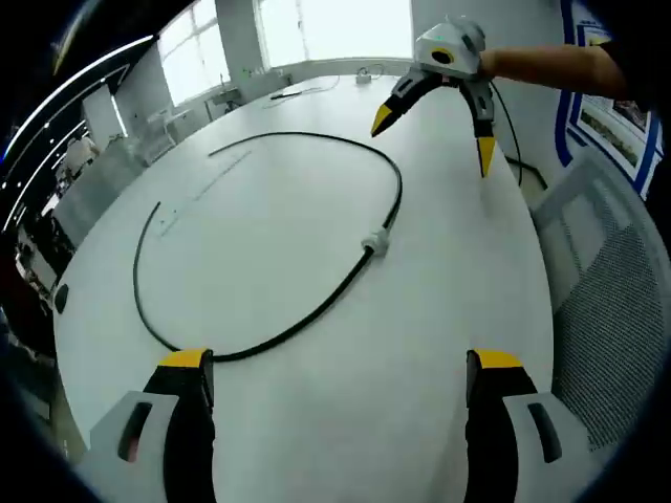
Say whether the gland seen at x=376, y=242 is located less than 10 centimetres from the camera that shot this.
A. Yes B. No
B. No
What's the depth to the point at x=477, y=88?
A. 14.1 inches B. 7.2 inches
B. 7.2 inches
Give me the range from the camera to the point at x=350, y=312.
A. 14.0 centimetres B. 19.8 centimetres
B. 19.8 centimetres
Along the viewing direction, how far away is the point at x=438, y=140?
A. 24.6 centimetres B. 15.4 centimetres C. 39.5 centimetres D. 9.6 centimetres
C. 39.5 centimetres
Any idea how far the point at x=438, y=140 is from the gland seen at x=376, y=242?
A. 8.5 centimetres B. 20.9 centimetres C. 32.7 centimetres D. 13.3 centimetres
C. 32.7 centimetres
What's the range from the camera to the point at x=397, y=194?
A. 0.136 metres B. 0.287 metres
B. 0.287 metres
